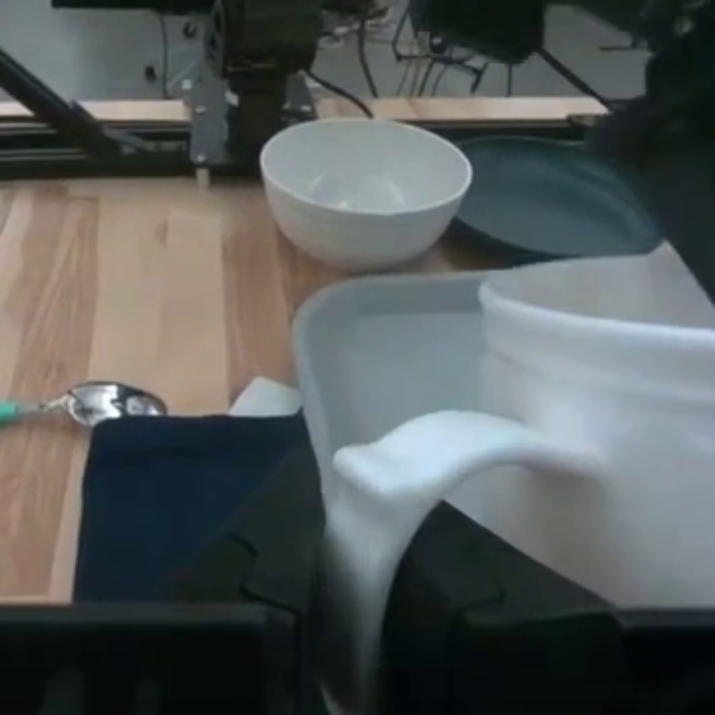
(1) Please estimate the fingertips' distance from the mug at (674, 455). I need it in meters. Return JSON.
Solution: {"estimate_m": 0.051}
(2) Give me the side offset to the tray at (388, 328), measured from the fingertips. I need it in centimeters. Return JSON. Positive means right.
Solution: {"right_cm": 6.9}
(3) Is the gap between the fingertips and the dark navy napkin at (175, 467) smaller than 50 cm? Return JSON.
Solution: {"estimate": true}
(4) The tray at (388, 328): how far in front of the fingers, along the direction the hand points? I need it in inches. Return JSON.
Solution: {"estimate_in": 12.8}
